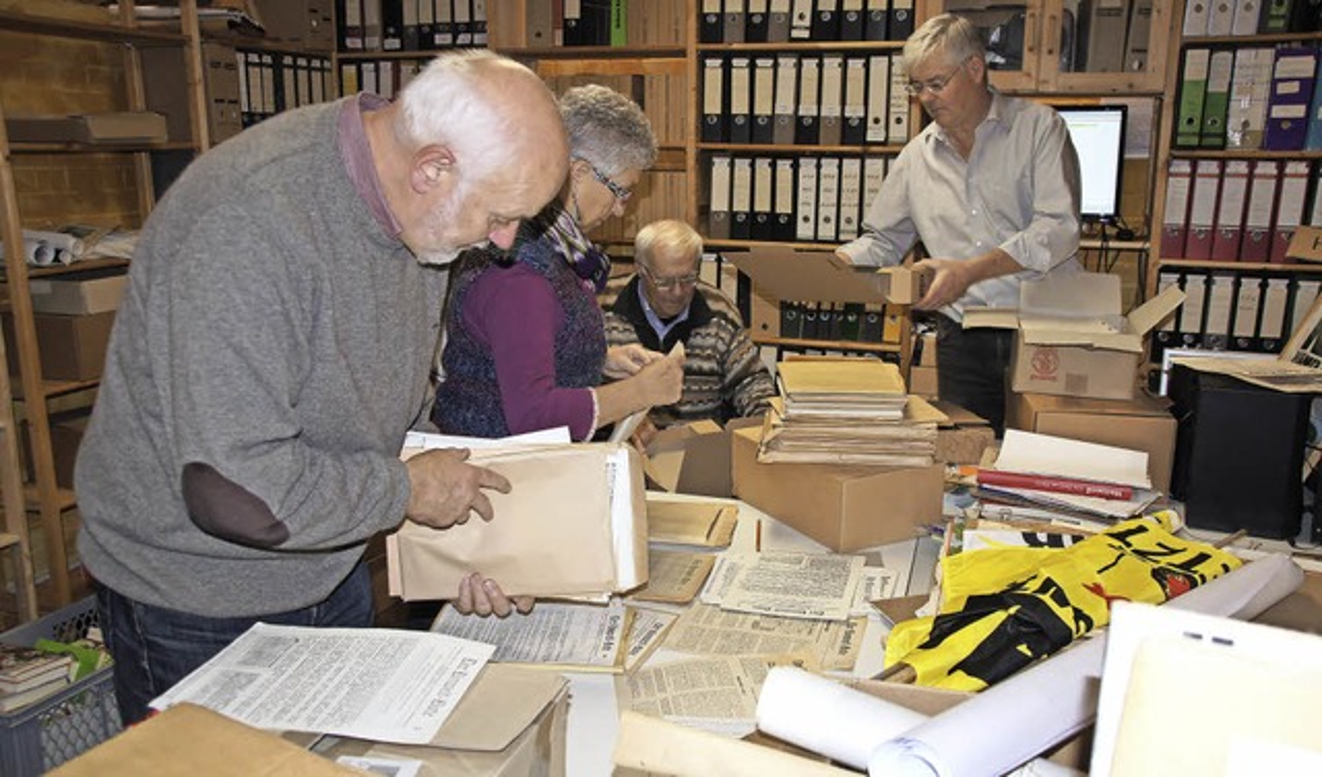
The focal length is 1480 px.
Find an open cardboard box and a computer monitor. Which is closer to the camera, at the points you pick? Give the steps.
Open cardboard box: pixel (1077, 335), depth ≈ 265.3 cm
Computer monitor: pixel (1097, 156), depth ≈ 402.9 cm
Depths: 265.3 < 402.9
Answer: open cardboard box
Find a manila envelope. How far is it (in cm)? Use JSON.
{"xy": [538, 530], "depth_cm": 195.1}
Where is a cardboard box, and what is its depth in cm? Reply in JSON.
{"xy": [837, 496], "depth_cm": 231.8}
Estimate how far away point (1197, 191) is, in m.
4.01
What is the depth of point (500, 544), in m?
1.96
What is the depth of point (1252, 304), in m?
4.01
